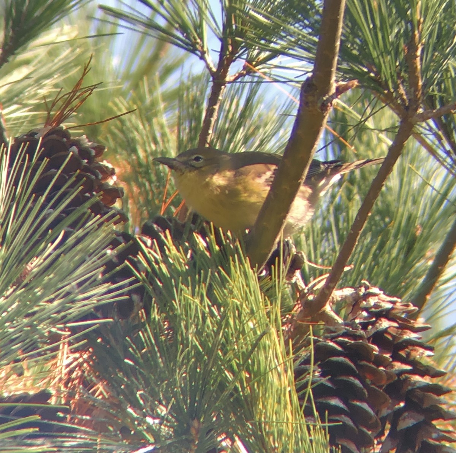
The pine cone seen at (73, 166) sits 489 millimetres from the camera.
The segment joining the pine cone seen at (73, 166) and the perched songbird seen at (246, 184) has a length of 141 millimetres.
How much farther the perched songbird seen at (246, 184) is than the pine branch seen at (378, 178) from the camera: 162 millimetres.
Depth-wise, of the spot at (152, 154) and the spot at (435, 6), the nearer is the spot at (435, 6).
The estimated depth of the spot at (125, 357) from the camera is 419 millimetres.
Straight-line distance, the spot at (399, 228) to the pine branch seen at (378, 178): 135 millimetres.
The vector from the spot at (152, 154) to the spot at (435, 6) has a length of 218 millimetres.
